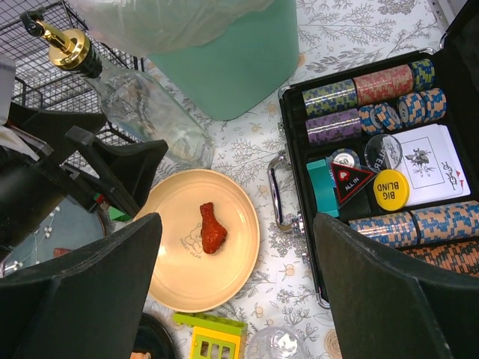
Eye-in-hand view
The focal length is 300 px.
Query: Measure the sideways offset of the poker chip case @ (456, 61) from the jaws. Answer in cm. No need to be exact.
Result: Right 26 cm.
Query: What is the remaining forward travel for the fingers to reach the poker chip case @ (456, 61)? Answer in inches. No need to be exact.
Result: 10 in.
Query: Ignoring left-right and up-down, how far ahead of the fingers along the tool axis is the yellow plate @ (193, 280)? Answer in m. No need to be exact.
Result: 0.08 m.
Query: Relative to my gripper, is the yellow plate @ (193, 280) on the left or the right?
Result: Left.
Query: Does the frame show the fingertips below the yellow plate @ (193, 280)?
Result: No.
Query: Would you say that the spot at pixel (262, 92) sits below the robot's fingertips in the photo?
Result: No.
